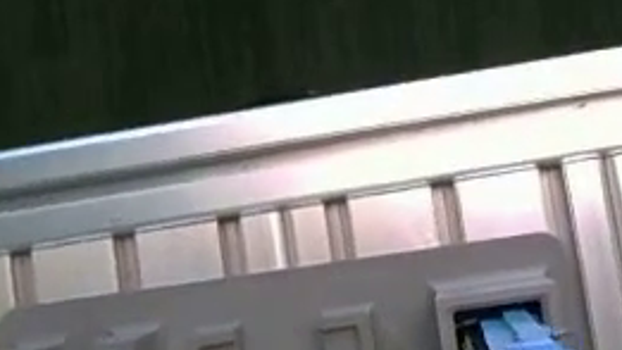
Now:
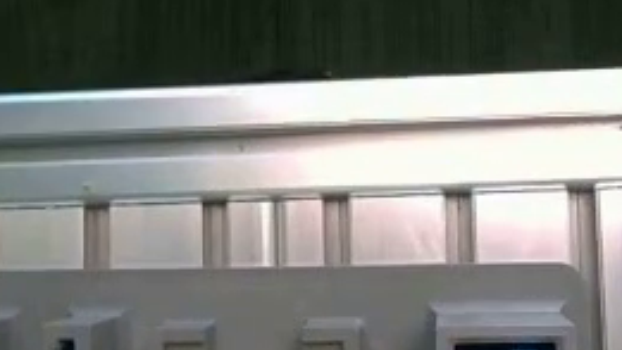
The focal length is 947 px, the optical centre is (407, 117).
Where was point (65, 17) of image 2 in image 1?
[51, 69]
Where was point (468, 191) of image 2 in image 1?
[450, 180]
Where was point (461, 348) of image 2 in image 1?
[459, 315]
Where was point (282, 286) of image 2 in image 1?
[297, 284]
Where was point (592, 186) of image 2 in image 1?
[559, 162]
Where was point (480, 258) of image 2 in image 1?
[468, 237]
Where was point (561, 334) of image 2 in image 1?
[544, 292]
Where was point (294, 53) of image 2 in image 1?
[276, 76]
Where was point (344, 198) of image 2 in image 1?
[342, 201]
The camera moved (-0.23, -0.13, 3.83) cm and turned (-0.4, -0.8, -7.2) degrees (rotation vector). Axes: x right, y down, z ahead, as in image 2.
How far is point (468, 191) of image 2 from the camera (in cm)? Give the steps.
Match in image 1: (450, 180)
Lens distortion: small
Without the rotation = (450, 180) rotated by (0.4, 0.8, 7.2) degrees = (455, 179)
Parallax in x = 455 - 468 = -13 px
Pixels from centre = 455 - 407 = 48 px
Depth = (focal length * move right - pixels from centre * move ahead) / parallax = (947 * (-0.23) - 48 * 3.83) / (-13) = (-217.81 - 183.84) / (-13) = -401.65 / (-13) = 30.9 cm
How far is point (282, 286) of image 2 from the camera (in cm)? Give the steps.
Match in image 1: (297, 284)
Lens distortion: small
Without the rotation = (297, 284) rotated by (0.4, 0.8, 7.2) degrees = (291, 263)
Parallax in y = 263 - 286 = -23 px
Pixels from centre = 263 - 117 = 146 px
Depth = (focal length * move down - pixels from centre * move ahead) / parallax = (947 * (-0.13) - 146 * 3.83) / (-23) = (-123.11 - 559.18) / (-23) = -682.29 / (-23) = 29.7 cm
